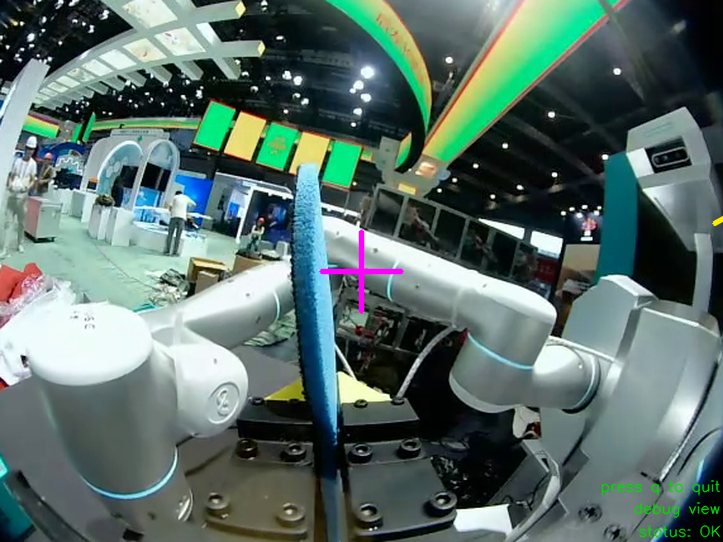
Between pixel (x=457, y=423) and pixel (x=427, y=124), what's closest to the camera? Pixel (x=457, y=423)
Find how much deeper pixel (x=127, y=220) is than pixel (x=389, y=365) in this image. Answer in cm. 133 cm
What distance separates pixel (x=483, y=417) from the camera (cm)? 229 cm
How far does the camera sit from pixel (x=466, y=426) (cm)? 208 cm
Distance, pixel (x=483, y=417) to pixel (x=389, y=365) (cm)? 121 cm
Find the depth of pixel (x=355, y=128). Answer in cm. 700 cm
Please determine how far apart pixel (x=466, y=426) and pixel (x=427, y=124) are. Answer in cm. 565 cm
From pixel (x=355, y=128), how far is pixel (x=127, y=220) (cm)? 635 cm
